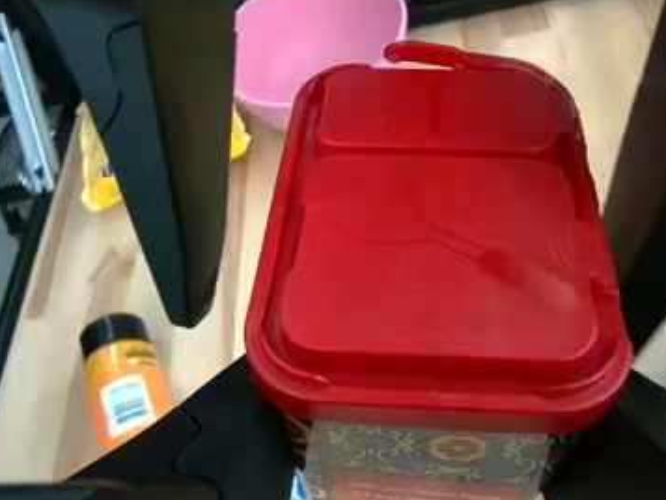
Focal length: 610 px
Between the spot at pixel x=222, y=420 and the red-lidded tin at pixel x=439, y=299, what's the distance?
2.9 cm.
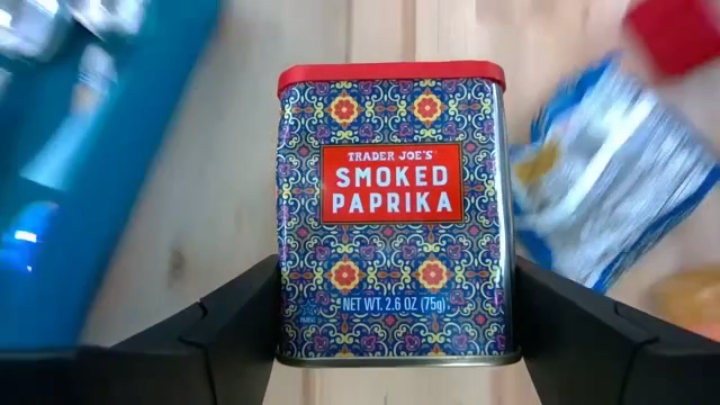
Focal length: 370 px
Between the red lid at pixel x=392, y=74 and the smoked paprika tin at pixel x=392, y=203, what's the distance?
3.3 cm.
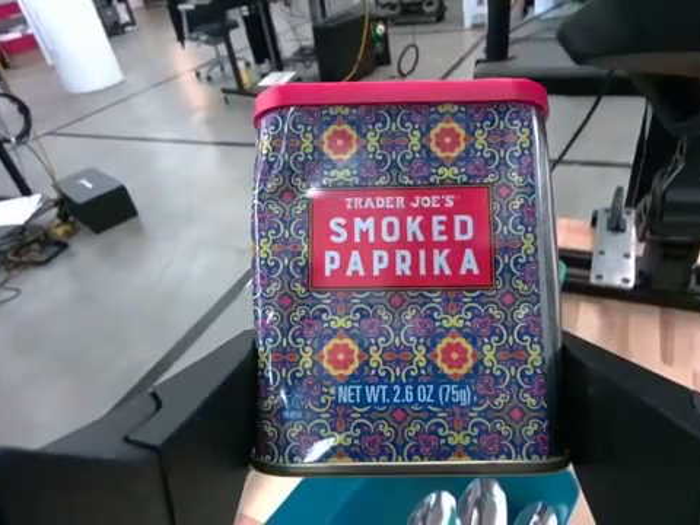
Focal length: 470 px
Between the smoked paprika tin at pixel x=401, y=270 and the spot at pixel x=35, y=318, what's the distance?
271.5 cm.
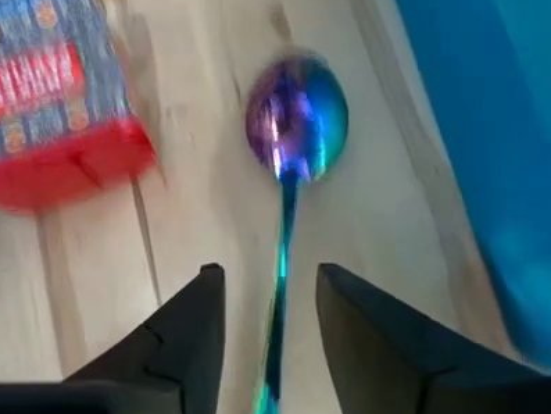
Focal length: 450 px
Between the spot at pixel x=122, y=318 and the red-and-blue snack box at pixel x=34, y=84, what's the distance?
9.5 cm.
